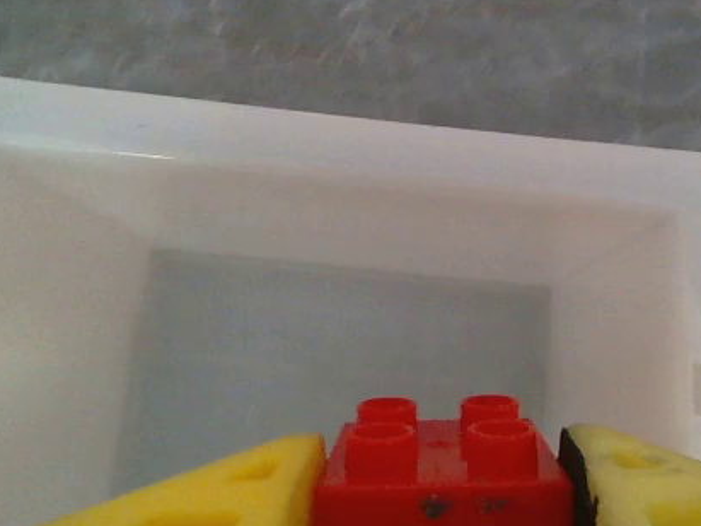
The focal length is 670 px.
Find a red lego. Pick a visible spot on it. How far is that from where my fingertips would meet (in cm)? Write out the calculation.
Where the fingertips would meet: pixel (453, 463), depth ≈ 9.4 cm
Red lego: pixel (440, 521), depth ≈ 7.9 cm
Ahead = object depth - fingertip depth = 7.9 - 9.4 = -1.5 cm
Right of the fingertips ≈ -0.2 cm
Down from the fingertips ≈ 0.2 cm
Total distance = sqrt(ahead^2 + right^2 + down^2) = sqrt((-1.5)^2 + (-0.2)^2 + 0.2^2) = 1.5 cm
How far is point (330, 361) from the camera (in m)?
0.16
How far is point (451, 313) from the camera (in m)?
0.17
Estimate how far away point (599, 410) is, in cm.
14.4
